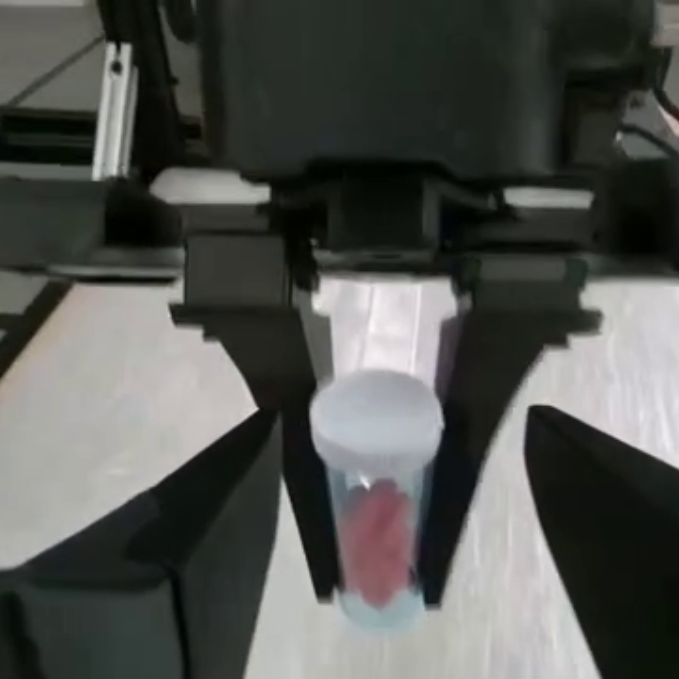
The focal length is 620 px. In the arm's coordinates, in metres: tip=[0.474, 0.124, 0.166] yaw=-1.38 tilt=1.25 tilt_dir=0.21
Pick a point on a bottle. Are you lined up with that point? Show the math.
Bottle: at (376, 408)
Where the gripper would land if lowered straight down: (418, 441)
Error right in the picture ≈ -0.008 m
Error up in the picture ≈ 0.012 m
Picture right, in the arm's axes = (cos(yaw), sin(yaw)) = (cos(-1.38), sin(-1.38)) = (0.190, -0.982)
Picture up, in the arm's axes = (-sin(yaw), cos(yaw)) = (0.982, 0.190)
Move = error right × picture right + error up × picture up = -0.008 × (0.190, -0.982) + 0.012 × (0.982, 0.190) = (0.010, 0.010) m
Goal = tip + move = (0.474, 0.124) + (0.010, 0.010) = (0.484, 0.134) m
Length of the move = √(0.010² + 0.010²) = 0.014 m
Lined up (within 0.02 m)? 0.014 < 0.02, so yes
